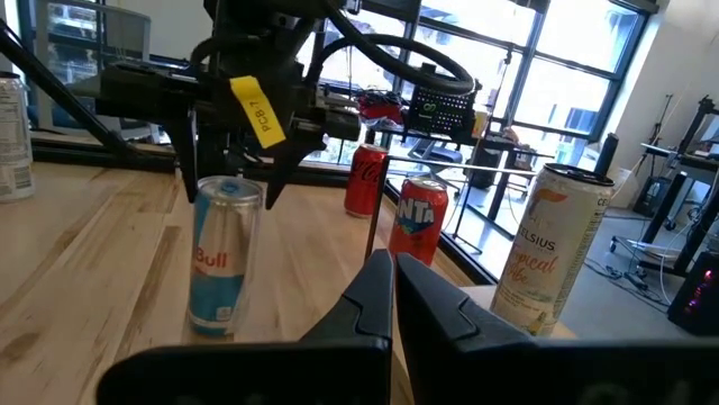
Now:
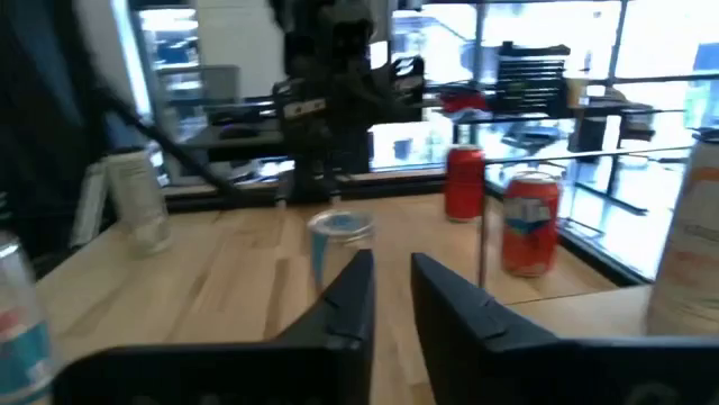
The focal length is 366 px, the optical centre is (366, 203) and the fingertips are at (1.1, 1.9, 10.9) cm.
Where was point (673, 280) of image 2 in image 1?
[512, 277]
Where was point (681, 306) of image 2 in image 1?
[514, 297]
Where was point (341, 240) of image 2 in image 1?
[226, 204]
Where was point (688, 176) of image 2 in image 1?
[533, 195]
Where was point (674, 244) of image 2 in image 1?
[517, 248]
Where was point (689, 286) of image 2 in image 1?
[521, 281]
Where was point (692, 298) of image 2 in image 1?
[522, 291]
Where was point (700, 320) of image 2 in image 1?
[526, 308]
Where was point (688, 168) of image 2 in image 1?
[533, 189]
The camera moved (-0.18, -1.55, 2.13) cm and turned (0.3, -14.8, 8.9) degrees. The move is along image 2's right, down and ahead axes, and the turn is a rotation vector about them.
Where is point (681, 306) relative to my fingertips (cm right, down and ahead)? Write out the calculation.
Same point in image 1: (514, 297)
Lens distortion: small
With the camera's turn undone = (514, 297) rotated by (-0.3, 14.8, -8.9) degrees = (656, 278)
Parallax in y = 278 − 306 = -28 px
Pixels from centre = 278 − 203 = 75 px
Depth = (focal length × move down − pixels from centre × move ahead) / parallax = (366 × (-1.55) − 75 × 2.13) / (-28) = (-567.3 − 159.75) / (-28) = -727.05 / (-28) = 26.0 cm
Right of the camera ≈ 22.7 cm
Down from the camera ≈ 7.4 cm
From the fingertips = (right, down, depth) − fingertips = (22.7, 7.4, 26.0) − (1.1, 1.9, 10.9) = (21.6, 5.5, 15.1) cm
Between the fingers? no
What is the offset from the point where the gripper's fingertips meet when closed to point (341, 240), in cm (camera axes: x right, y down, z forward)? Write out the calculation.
Same point in image 1: (226, 204)
Lens distortion: small
With the camera's turn undone = (226, 204) rotated by (-0.3, 14.8, -8.9) degrees = (328, 219)
Parallax in y = 219 − 240 = -21 px
Pixels from centre = 219 − 203 = 16 px
Depth = (focal length × move down − pixels from centre × move ahead) / parallax = (366 × (-1.55) − 16 × 2.13) / (-21) = (-567.3 − 34.08) / (-21) = -601.38 / (-21) = 28.6 cm
Right of the camera = (x − centre x) × depth / focal length = (341 − 366) × 28.6 / 366 = -2.0 cm
Down from the camera = (y − centre y) × depth / focal length = (240 − 203) × 28.6 / 366 = 2.9 cm
From the fingertips = (right, down, depth) − fingertips = (-2.0, 2.9, 28.6) − (1.1, 1.9, 10.9) = (-3.1, 1.0, 17.7) cm
Between the fingers? no
